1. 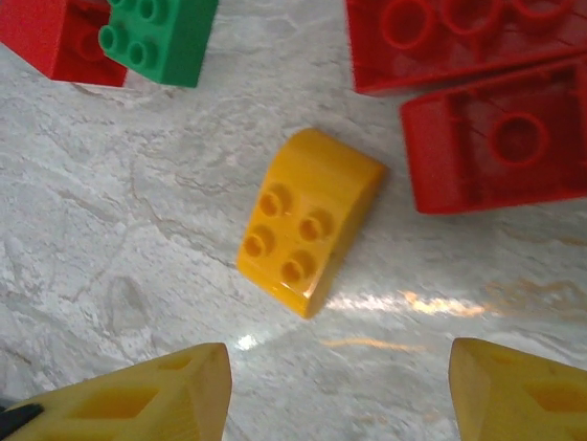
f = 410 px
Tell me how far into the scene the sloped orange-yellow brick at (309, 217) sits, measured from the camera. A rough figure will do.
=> 13 centimetres.
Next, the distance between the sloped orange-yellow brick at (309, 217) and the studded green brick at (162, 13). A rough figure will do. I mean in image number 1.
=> 9 centimetres.
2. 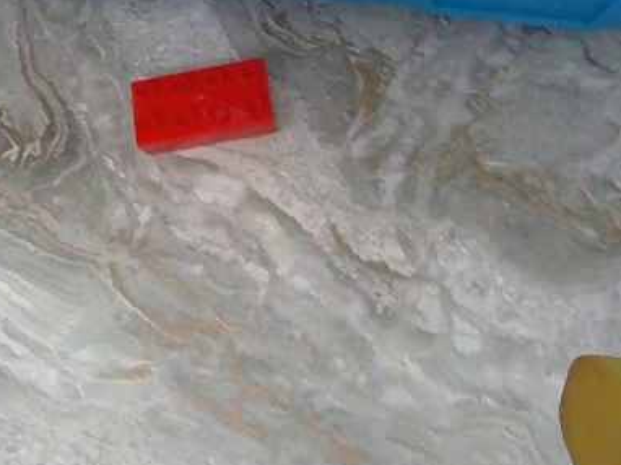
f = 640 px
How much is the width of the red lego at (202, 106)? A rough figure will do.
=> 3 centimetres.
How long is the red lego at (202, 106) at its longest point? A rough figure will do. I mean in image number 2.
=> 6 centimetres.
